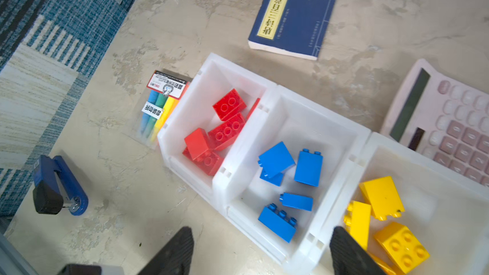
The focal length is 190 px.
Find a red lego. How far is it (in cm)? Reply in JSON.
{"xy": [231, 104], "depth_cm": 32.9}
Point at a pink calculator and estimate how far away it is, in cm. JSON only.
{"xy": [448, 120], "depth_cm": 23.9}
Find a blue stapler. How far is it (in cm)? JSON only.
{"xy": [53, 198], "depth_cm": 33.3}
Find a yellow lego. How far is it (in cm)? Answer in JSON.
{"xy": [380, 192], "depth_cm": 22.8}
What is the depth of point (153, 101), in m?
0.38
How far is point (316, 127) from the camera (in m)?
0.28
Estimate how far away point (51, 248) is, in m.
0.37
